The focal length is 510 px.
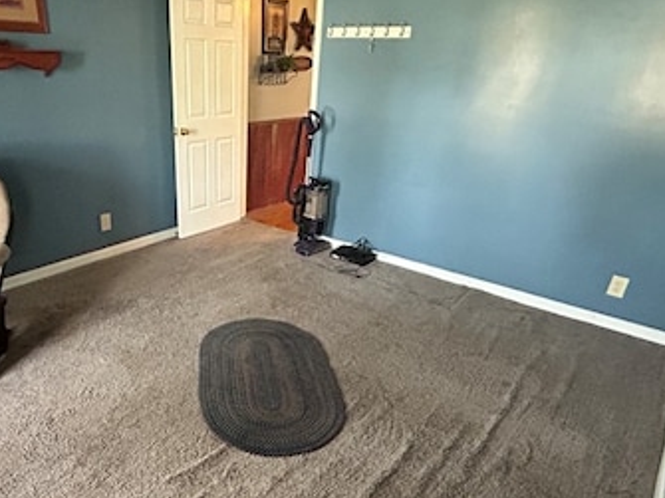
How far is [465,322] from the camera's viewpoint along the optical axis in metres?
3.16

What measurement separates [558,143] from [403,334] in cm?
145

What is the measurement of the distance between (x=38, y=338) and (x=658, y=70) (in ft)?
11.5

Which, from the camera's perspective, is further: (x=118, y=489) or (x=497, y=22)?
(x=497, y=22)

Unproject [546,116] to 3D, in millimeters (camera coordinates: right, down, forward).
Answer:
(1210, -750, 3252)

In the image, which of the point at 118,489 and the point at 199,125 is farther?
the point at 199,125

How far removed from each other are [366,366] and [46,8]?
280 centimetres

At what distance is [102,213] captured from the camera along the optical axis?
3533 mm

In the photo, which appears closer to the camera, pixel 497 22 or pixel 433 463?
pixel 433 463

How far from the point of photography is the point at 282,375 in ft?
7.88

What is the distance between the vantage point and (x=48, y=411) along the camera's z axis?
1951mm

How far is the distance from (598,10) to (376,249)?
193 centimetres

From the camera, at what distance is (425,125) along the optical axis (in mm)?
3638

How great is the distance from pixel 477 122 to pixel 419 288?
1.12 metres

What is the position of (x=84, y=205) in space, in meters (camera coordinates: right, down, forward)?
(-1.77, -0.30, 3.39)

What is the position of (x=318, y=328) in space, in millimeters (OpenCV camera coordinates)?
(-102, 472, 2899)

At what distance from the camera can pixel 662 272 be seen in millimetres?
3093

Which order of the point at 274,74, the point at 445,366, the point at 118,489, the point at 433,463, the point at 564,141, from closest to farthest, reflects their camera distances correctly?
1. the point at 118,489
2. the point at 433,463
3. the point at 445,366
4. the point at 564,141
5. the point at 274,74

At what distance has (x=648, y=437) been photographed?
2293mm

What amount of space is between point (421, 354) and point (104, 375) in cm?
163

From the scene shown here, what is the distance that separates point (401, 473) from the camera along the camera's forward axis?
1896mm

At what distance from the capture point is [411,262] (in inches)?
154

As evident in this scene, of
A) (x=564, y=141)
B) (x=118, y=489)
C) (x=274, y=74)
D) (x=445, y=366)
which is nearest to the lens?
(x=118, y=489)
